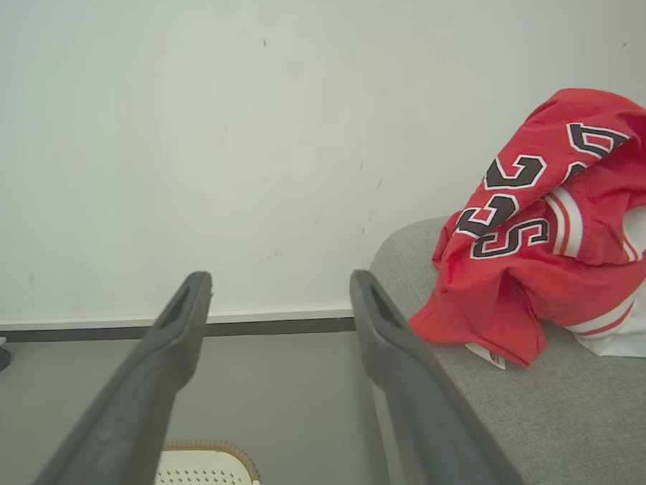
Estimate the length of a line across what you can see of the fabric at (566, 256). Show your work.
Actual size ≈ 21.6 cm
Edge pixels: (519, 364), (634, 104)
Size in the image = sqrt((634 - 519)^2 + (364 - 104)^2) = 284 px
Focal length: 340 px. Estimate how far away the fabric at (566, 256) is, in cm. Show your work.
Distance = focal length * actual size / size in the image = 340 * 21.6 / 284 = 25.9 cm
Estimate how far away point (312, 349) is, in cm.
78.0
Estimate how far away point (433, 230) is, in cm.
48.2
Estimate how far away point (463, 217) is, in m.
0.286
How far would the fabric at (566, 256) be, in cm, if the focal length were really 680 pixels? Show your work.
Distance = focal length * actual size / size in the image = 680 * 21.6 / 284 = 51.7 cm
